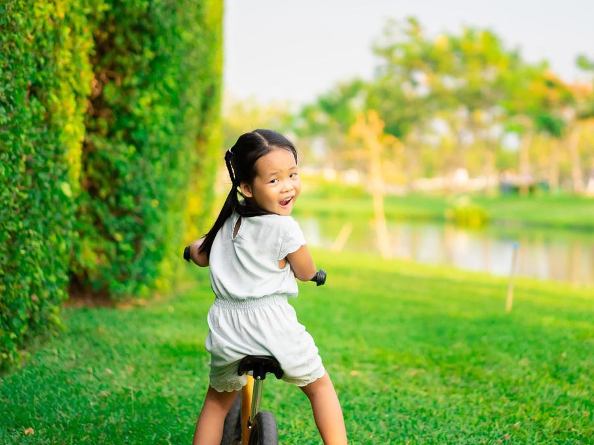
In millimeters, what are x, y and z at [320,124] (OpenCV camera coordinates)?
(2313, -9456, 72870)

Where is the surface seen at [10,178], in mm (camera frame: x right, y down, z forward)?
(-1736, -272, 4802)

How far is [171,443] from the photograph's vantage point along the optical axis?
14.1 ft

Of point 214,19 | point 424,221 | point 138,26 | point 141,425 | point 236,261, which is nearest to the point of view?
point 236,261

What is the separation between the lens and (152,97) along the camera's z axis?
7492 millimetres

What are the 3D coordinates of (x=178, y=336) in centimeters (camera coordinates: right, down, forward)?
(-101, 98, 670)

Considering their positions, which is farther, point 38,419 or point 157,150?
point 157,150

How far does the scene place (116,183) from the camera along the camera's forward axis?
747 cm

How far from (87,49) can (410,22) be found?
4493 cm

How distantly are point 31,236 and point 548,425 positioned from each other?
139 inches

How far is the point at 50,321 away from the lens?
19.6 ft

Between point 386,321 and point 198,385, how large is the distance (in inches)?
119

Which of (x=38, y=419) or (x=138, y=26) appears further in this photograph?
(x=138, y=26)

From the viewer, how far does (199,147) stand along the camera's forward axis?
1002cm

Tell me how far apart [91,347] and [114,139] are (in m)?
2.18

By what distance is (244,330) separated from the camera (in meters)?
3.15

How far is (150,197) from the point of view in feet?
25.3

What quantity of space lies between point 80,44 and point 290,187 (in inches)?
142

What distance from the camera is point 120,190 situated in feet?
24.6

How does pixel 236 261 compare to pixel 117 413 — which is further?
pixel 117 413

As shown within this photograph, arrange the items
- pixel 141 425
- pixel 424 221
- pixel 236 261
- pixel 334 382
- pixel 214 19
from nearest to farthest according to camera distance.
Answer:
1. pixel 236 261
2. pixel 141 425
3. pixel 334 382
4. pixel 214 19
5. pixel 424 221

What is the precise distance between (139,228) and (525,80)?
42956mm

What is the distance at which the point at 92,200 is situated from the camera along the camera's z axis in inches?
294
